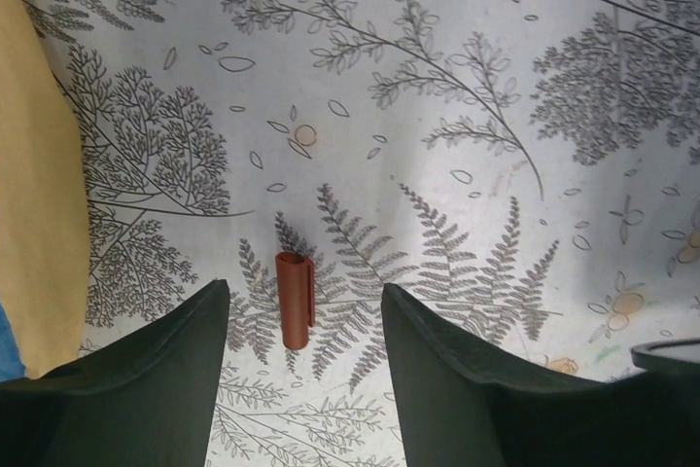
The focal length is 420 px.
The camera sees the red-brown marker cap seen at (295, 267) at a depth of 15.3 cm.
